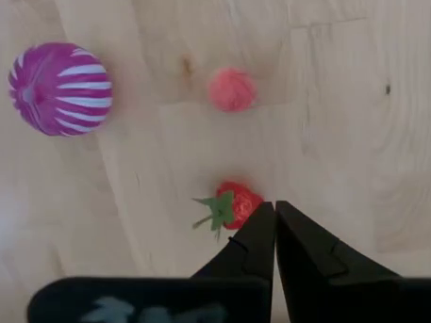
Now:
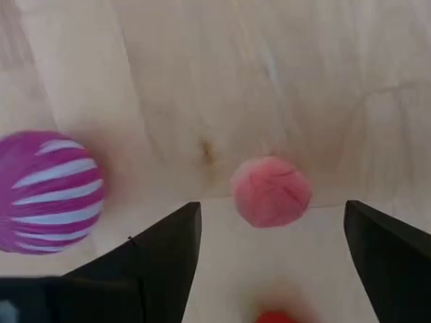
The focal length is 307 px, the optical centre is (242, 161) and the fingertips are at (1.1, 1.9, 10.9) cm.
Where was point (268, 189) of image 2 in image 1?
[231, 81]
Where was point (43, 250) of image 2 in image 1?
[75, 128]
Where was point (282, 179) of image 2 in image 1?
[240, 76]
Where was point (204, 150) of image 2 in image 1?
[185, 65]
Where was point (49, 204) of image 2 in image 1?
[82, 91]
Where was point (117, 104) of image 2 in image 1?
[120, 27]
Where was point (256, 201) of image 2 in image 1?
[224, 88]
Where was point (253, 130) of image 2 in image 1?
[219, 50]
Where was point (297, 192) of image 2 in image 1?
[249, 86]
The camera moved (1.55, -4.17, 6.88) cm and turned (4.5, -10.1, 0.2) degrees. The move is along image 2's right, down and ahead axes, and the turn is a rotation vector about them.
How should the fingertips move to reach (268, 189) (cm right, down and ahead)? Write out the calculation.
Same point in image 1: (231, 81)
Lens distortion: small
Corrected for the turn = (231, 81) rotated by (-4.5, 10.1, -0.2) degrees = (285, 106)
Parallax in y = 106 - 189 = -83 px
Pixels from centre = 106 - 161 = -55 px
Depth = (focal length * move down - pixels from centre * move ahead) / parallax = (307 * (-4.17) - (-55) * 6.88) / (-83) = (-1280.19 - (-378.4)) / (-83) = -901.79 / (-83) = 10.9 cm
Right of the camera = (x - centre x) * depth / focal length = (268 - 242) * 10.9 / 307 = 0.9 cm
Down from the camera = (y - centre y) * depth / focal length = (189 - 161) * 10.9 / 307 = 1.0 cm
Offset = (right, down, depth) - fingertips = (0.9, 1.0, 10.9) - (1.1, 1.9, 10.9) = (-0.2, -0.9, 0.0) cm
Would the fingertips close on that exact spot? yes
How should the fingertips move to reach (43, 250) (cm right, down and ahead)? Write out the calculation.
Same point in image 1: (75, 128)
Lens distortion: small
Corrected for the turn = (75, 128) rotated by (-4.5, 10.1, -0.2) degrees = (140, 154)
Parallax in x = 140 - 43 = 97 px
Pixels from centre = 140 - 242 = -102 px
Depth = (focal length * move right - pixels from centre * move ahead) / parallax = (307 * 1.55 - (-102) * 6.88) / 97 = (475.85 - (-701.76)) / 97 = 1177.61 / 97 = 12.1 cm
Right of the camera = (x - centre x) * depth / focal length = (43 - 242) * 12.1 / 307 = -7.8 cm
Down from the camera = (y - centre y) * depth / focal length = (250 - 161) * 12.1 / 307 = 3.5 cm
Offset = (right, down, depth) - fingertips = (-7.8, 3.5, 12.1) - (1.1, 1.9, 10.9) = (-8.9, 1.6, 1.2) cm
Would the fingertips close on that exact spot? no
